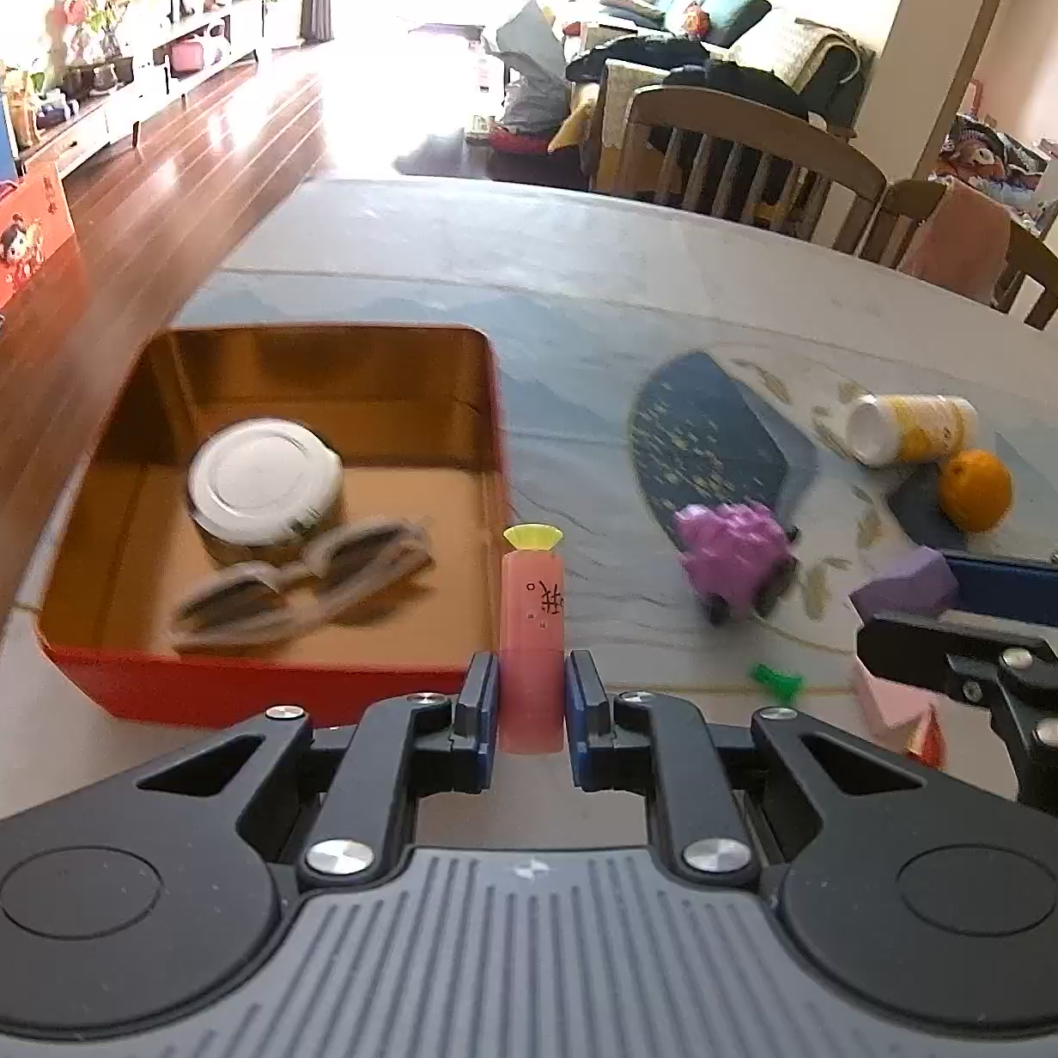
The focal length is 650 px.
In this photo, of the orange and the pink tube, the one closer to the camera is the pink tube.
